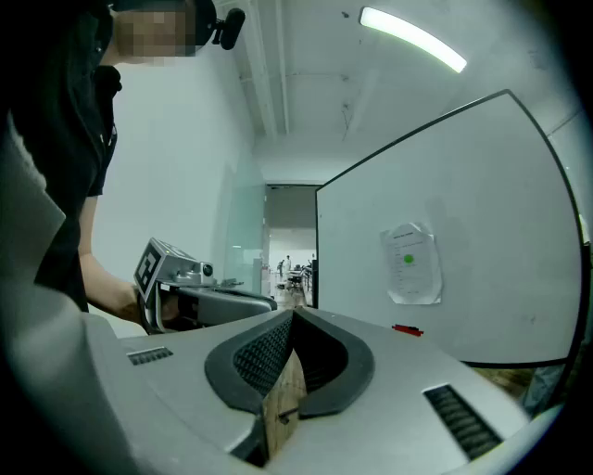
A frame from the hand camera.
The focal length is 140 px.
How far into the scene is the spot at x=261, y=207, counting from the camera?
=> Roughly 183.4 centimeters from the viewpoint.
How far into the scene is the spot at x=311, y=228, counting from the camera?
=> Roughly 298.4 centimeters from the viewpoint.
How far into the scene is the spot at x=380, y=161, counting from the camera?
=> Roughly 55.0 centimeters from the viewpoint.
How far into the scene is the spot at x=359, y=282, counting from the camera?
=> Roughly 59.3 centimeters from the viewpoint.
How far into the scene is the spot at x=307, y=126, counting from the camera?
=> Roughly 224.4 centimeters from the viewpoint.
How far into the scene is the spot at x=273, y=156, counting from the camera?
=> Roughly 213.3 centimeters from the viewpoint.
